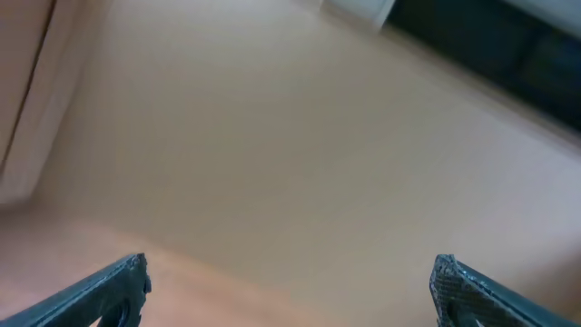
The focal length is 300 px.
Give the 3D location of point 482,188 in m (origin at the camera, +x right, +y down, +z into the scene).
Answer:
(0.508, 0.065, 0.777)

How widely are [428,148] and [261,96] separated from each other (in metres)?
0.444

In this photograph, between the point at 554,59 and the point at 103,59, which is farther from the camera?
the point at 554,59

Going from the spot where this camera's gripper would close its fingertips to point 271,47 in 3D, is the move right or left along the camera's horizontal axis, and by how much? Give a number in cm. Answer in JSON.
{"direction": "left", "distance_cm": 4.6}

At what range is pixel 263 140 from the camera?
0.752 meters

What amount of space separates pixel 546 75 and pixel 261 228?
870 mm

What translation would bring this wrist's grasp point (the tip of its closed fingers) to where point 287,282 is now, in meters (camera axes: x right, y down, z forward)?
(-0.010, 0.302, 0.736)

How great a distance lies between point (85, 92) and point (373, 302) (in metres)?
0.952

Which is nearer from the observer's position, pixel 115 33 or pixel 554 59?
pixel 115 33

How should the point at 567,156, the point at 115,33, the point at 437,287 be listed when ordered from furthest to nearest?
the point at 567,156 → the point at 115,33 → the point at 437,287

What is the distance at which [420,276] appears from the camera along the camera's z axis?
827mm

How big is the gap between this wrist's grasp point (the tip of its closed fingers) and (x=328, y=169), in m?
0.678

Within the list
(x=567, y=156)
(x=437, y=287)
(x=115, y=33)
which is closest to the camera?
(x=437, y=287)

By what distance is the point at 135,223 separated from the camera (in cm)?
79.3

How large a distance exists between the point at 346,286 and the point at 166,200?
0.551 meters

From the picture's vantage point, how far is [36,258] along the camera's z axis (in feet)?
2.117

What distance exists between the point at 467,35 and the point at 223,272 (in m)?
0.914

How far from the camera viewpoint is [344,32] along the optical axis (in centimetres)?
70.3

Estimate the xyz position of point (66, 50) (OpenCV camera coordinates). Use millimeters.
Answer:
(-517, -262, 671)

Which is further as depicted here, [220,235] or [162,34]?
[220,235]

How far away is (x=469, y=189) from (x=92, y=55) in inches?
39.97

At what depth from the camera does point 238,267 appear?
0.821 metres

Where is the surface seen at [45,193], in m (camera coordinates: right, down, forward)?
(-0.648, 0.076, 0.769)

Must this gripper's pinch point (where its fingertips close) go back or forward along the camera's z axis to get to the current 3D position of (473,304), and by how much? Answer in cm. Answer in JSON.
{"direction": "back", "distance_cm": 2.1}

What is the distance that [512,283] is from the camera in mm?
828

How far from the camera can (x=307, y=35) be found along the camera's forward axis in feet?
2.311

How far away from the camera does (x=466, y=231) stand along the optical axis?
31.45 inches
